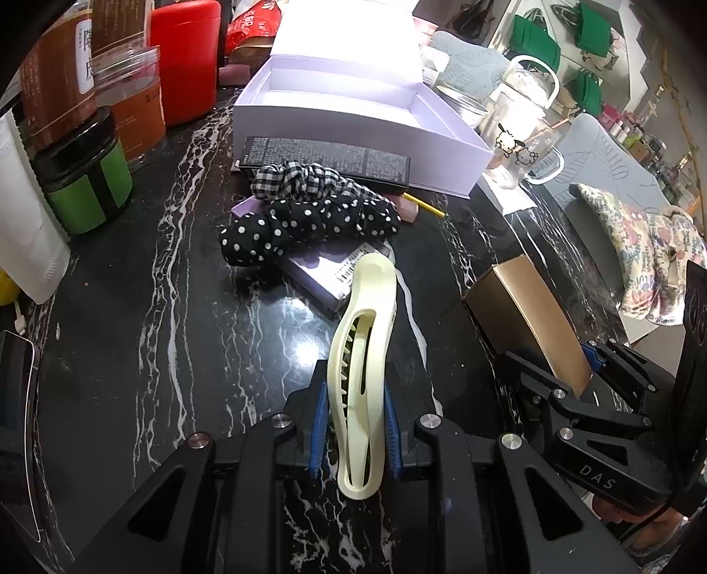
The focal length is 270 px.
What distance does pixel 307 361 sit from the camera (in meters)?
0.130

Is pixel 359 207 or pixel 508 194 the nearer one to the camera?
pixel 359 207

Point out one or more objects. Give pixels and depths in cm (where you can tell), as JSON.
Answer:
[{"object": "small purple box", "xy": [327, 273], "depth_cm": 13.8}, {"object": "black marble table", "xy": [133, 330], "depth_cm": 11.1}, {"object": "phone", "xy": [17, 432]}, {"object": "open lavender box", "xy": [354, 110]}, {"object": "black carton", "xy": [327, 164]}]

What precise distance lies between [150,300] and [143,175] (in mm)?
134

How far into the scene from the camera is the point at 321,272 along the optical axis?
5.38 inches

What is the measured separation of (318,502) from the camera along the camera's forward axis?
97 millimetres

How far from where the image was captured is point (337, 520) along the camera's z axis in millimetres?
94

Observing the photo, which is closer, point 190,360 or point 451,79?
point 190,360

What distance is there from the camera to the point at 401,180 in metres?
0.169

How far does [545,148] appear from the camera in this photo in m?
0.210

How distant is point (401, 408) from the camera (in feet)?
0.292

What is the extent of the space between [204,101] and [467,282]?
1.073 feet

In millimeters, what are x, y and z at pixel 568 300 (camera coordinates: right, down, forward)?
(223, 1, 213)

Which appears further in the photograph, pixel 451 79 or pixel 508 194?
pixel 451 79

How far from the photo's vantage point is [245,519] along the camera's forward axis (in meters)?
0.041

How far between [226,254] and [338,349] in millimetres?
71

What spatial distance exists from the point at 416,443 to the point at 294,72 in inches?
16.32

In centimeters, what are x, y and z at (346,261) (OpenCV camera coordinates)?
(-0.3, -2.0, 14.4)
